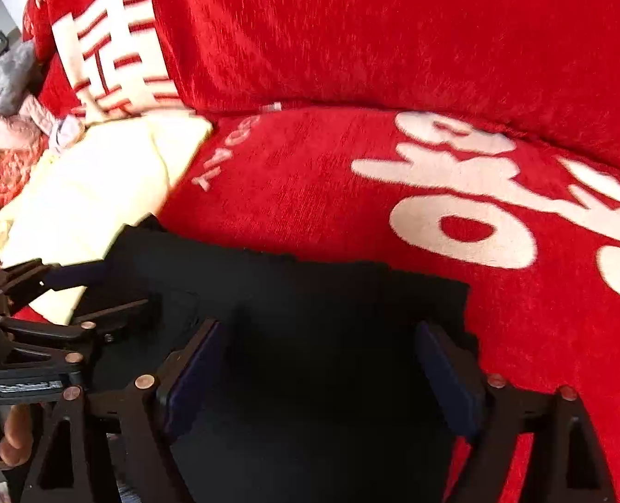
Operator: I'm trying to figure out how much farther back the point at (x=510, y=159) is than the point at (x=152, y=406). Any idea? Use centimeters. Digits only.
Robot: 15.3
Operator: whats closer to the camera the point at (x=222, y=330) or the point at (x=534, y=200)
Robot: point at (x=222, y=330)
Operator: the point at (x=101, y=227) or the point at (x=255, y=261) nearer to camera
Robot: point at (x=255, y=261)
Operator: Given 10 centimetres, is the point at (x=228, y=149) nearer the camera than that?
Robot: No.
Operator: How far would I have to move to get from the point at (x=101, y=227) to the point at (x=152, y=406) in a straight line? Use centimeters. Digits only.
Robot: 32.4
